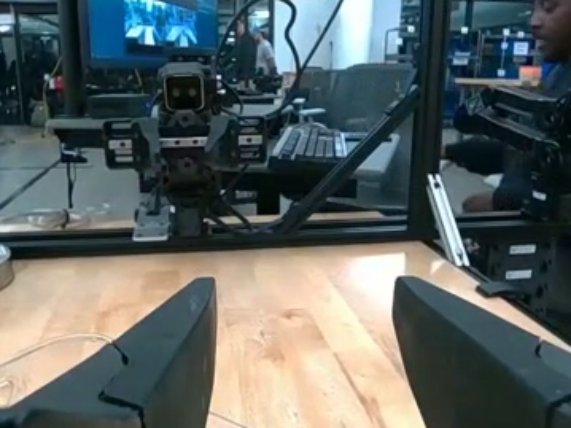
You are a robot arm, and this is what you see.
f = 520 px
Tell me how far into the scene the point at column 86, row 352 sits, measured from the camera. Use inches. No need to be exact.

about 19 in

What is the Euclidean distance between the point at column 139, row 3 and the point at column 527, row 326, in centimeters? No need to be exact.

about 105 cm

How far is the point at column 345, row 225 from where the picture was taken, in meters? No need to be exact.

about 0.84 m

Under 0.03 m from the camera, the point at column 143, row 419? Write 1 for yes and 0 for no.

0

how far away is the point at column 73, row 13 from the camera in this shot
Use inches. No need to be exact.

about 44 in

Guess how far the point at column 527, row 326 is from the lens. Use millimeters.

about 551 mm

